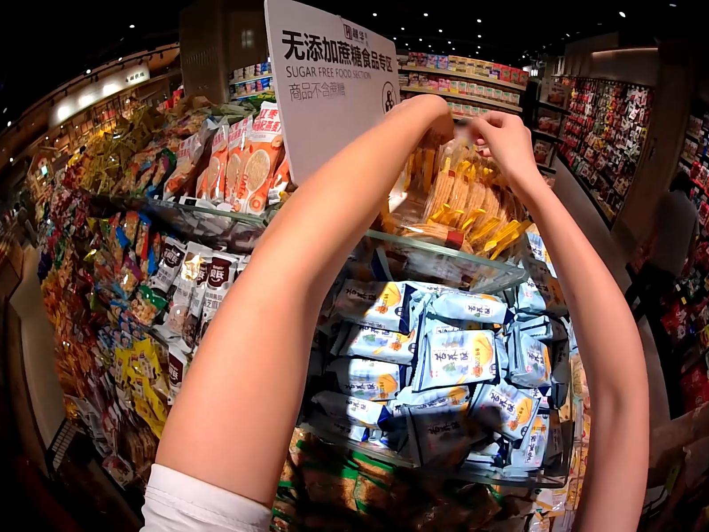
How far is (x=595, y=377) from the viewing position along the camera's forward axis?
0.475ft

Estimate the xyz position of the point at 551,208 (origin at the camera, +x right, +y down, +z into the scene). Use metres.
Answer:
(0.175, -0.054, 0.194)

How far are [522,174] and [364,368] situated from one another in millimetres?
247

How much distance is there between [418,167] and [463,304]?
227 mm

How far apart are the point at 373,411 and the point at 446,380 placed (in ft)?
0.260

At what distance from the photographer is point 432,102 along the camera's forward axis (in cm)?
23.8

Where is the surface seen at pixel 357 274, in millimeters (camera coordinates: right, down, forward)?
(3, 9, 299)

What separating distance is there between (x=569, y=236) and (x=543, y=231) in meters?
0.029

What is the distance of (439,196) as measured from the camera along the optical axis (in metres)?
0.275

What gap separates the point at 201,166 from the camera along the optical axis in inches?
15.96

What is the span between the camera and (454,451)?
215mm

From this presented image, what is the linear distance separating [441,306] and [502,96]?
2.555 m

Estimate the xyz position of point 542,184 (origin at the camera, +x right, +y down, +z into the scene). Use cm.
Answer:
(17.4, -7.8, 20.2)

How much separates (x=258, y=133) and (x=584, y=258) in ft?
1.260

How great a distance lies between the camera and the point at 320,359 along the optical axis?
0.288 m

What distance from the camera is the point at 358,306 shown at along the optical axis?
0.829 ft

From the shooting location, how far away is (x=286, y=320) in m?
0.125

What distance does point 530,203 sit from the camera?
21.4 centimetres
